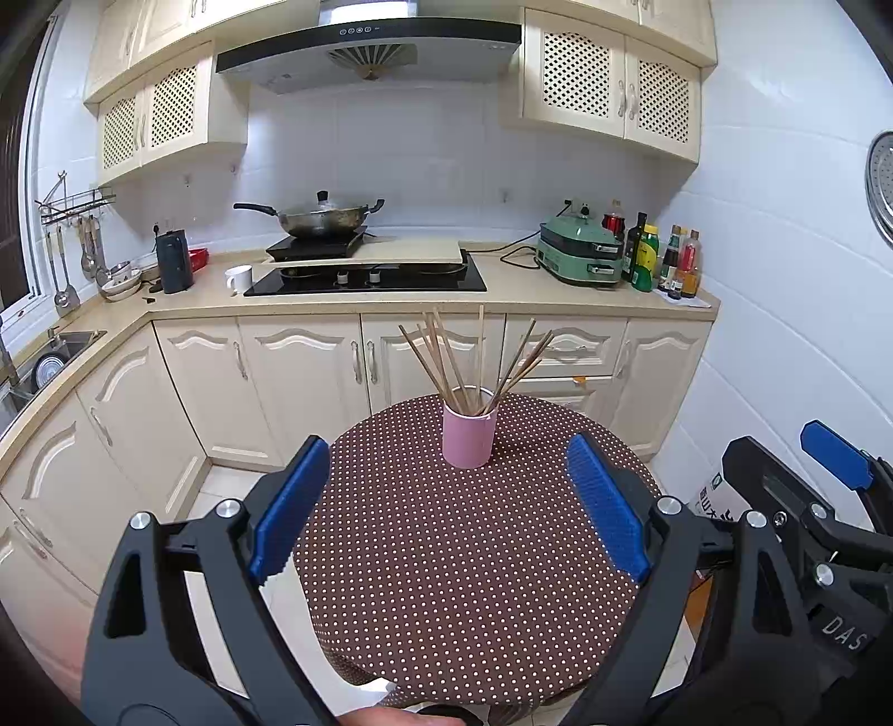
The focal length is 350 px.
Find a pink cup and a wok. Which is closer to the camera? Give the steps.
Pink cup: pixel (469, 434), depth ≈ 47.9 cm
Wok: pixel (321, 218), depth ≈ 96.5 cm
Compare the depths: 47.9 < 96.5
Answer: pink cup
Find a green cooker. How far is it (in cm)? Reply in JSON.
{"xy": [581, 254], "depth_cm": 100.8}
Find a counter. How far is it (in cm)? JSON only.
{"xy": [531, 294], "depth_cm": 97.4}
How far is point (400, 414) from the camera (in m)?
0.63
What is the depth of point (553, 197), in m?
1.31
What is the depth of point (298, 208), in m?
1.01
